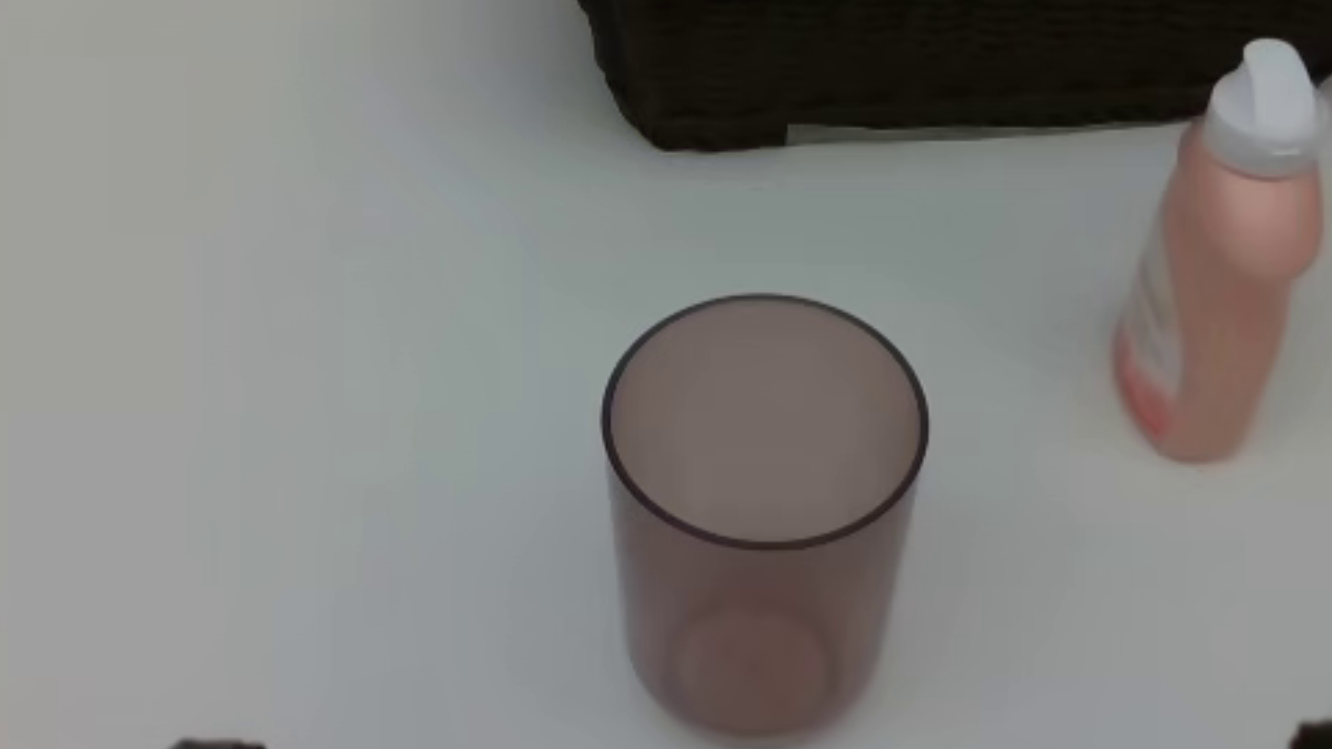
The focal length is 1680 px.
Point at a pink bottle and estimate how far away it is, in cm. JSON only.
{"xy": [1242, 216], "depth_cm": 41.3}
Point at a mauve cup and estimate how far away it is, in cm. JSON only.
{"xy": [766, 424], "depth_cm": 40.0}
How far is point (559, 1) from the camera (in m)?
0.60
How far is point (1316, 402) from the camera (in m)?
0.49
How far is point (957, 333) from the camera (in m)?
0.50
